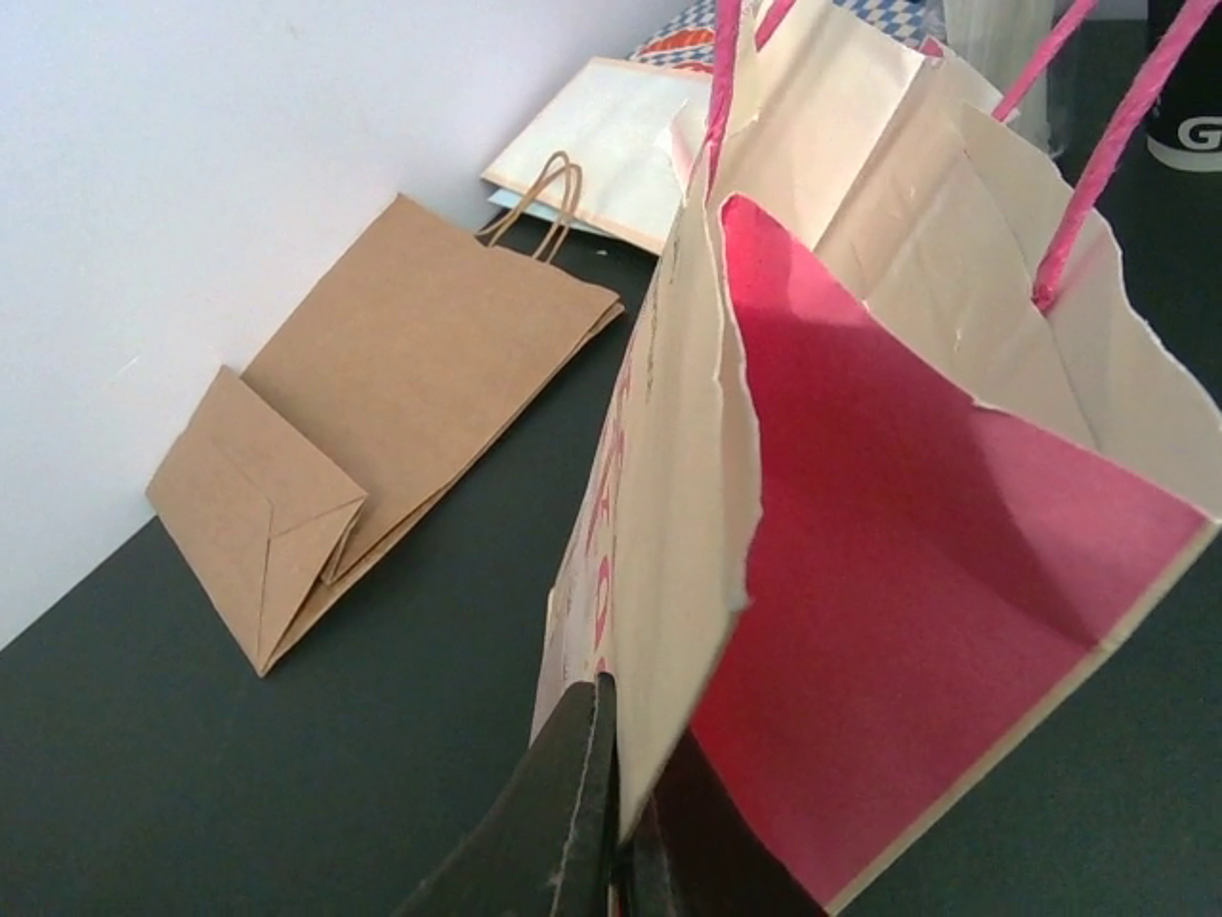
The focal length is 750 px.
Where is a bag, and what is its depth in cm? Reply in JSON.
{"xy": [308, 463], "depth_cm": 45.1}
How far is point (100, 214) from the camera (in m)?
0.491
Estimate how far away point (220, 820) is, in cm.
36.0
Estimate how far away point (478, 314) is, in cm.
51.2
